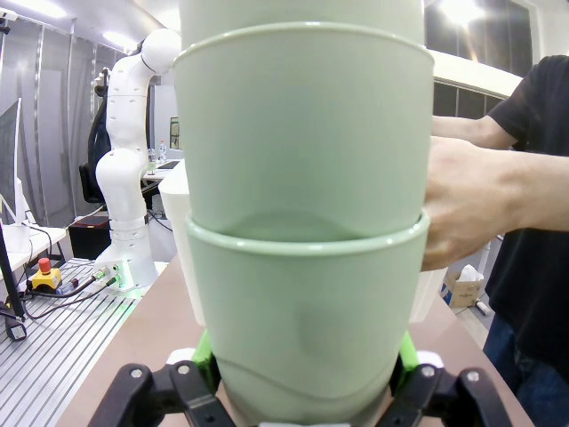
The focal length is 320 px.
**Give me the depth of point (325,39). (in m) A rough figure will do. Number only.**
0.05

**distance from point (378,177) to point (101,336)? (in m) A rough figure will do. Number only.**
0.78

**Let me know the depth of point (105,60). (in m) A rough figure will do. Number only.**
3.57

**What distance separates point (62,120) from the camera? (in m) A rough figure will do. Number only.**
3.00

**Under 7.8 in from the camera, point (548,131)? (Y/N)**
N

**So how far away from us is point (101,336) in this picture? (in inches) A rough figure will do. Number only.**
25

